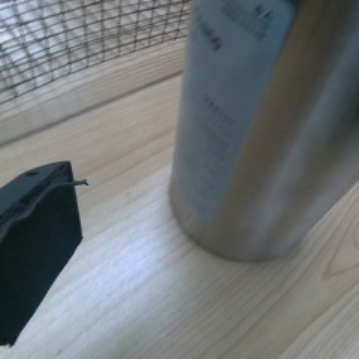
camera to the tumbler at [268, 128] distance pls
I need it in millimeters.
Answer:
Approximately 98 millimeters.
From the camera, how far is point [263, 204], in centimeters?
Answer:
Approximately 12.8 centimeters.
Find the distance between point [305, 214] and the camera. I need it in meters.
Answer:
Approximately 0.134 meters.
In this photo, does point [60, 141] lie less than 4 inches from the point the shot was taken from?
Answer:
No.
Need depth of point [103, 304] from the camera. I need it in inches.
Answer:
Approximately 6.4 inches.
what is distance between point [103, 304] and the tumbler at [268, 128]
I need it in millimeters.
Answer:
Approximately 119 millimeters.
